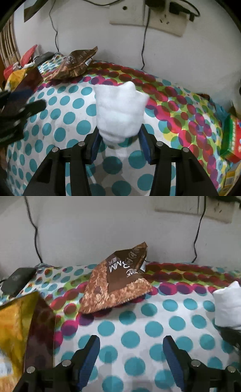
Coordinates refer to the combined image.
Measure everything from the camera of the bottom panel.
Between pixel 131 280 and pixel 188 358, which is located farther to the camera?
pixel 131 280

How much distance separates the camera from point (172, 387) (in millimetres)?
107

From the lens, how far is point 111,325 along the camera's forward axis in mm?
179

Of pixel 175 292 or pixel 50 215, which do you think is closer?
pixel 175 292

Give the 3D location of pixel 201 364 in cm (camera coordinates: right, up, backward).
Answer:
(5.3, -4.6, -6.3)

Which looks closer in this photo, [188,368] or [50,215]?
[188,368]

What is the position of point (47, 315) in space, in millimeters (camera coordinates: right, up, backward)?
(-114, -31, -176)

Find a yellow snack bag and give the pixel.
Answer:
(2, 346)

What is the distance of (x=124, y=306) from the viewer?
0.200 metres

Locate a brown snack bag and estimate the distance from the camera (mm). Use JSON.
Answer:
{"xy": [116, 283], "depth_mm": 181}

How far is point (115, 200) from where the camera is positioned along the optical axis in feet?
0.655

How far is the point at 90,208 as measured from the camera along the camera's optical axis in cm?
21.7

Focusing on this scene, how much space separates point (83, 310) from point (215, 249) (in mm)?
300

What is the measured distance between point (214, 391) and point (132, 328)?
14.0cm

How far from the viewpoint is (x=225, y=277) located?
0.217 metres

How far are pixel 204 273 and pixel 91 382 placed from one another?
11.06 inches

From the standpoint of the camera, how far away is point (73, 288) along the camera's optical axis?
9.86 inches

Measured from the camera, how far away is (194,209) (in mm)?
177

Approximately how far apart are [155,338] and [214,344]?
3.33 inches
